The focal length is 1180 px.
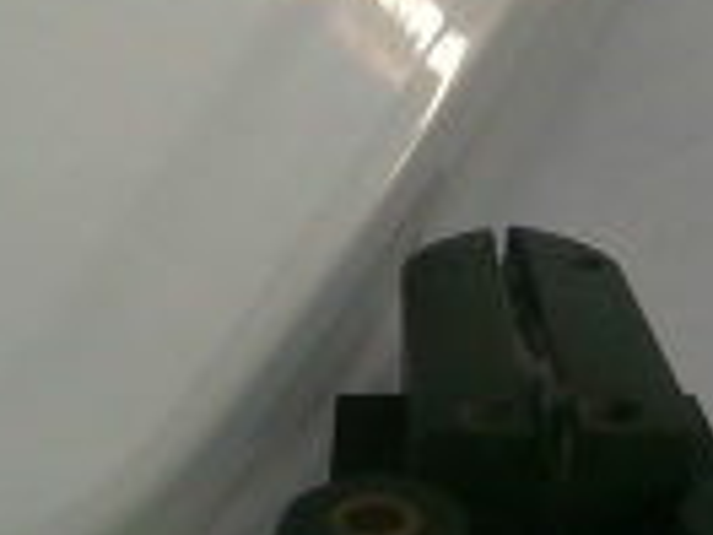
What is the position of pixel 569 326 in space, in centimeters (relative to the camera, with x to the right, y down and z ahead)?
(1.7, 0.5, 9.2)

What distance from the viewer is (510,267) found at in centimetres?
12.0

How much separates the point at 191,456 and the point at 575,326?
0.273 ft

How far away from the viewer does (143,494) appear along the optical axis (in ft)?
0.524

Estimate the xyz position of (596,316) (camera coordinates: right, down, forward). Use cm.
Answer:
(2.0, 0.4, 9.4)

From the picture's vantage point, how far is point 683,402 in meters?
0.082

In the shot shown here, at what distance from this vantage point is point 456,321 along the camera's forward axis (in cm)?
9.7

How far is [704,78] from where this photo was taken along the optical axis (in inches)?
6.30

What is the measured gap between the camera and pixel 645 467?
0.078 metres

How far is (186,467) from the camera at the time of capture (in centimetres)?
16.2

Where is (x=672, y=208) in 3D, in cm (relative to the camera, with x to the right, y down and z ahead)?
(4.3, -0.8, 15.7)

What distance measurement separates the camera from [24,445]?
159 mm

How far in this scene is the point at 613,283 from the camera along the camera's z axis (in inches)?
4.11

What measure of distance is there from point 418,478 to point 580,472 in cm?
1.1
